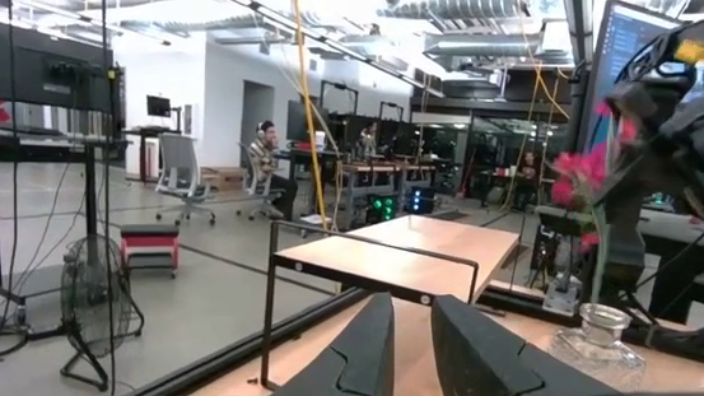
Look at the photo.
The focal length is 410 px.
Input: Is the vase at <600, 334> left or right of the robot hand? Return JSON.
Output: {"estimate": "right"}
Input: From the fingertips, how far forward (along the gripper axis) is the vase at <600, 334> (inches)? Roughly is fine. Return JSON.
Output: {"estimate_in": 10}
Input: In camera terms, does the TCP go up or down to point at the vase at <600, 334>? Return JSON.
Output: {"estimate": "down"}
